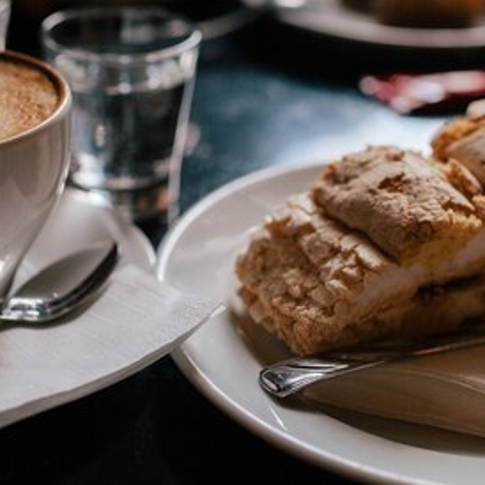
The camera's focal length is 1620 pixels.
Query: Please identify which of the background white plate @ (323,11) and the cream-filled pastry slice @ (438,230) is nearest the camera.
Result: cream-filled pastry slice
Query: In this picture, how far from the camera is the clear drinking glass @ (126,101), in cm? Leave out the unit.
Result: 65.2
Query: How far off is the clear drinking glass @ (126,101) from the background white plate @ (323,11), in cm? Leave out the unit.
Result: 25.3
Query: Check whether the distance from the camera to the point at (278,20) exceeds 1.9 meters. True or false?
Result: false
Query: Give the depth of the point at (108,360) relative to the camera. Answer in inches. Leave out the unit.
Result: 19.4
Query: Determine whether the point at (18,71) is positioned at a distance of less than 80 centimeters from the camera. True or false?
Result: true
